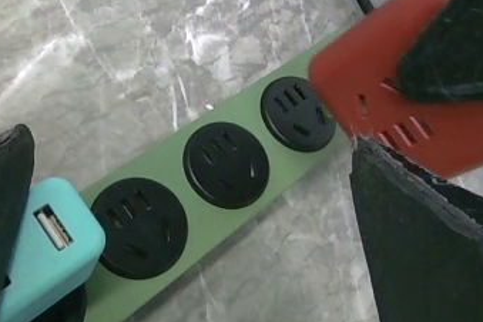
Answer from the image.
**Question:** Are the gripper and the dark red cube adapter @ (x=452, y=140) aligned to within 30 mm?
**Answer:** No

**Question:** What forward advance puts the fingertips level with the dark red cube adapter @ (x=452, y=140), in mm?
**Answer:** 11 mm

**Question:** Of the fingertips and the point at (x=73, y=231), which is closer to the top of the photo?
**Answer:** The fingertips

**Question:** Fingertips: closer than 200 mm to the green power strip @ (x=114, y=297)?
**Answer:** Yes

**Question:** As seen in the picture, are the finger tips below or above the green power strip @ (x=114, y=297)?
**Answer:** Above

